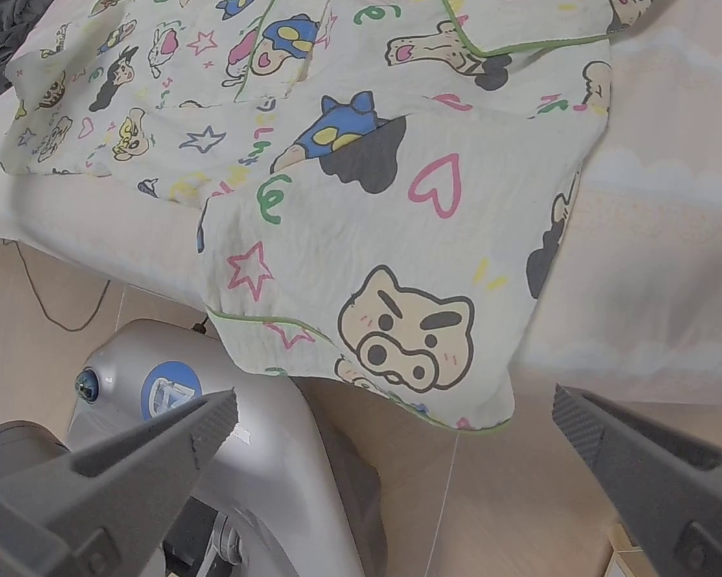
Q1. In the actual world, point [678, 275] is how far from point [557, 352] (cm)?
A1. 6.0 cm

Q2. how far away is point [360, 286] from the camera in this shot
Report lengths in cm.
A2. 12.4 cm

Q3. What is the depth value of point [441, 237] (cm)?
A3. 11.5 cm

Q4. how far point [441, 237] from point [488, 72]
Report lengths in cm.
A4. 7.8 cm

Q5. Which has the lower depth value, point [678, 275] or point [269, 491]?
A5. point [678, 275]

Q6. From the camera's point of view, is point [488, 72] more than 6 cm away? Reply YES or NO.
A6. YES

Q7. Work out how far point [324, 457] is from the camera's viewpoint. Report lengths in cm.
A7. 34.4 cm

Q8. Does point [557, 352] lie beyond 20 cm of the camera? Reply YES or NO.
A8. NO

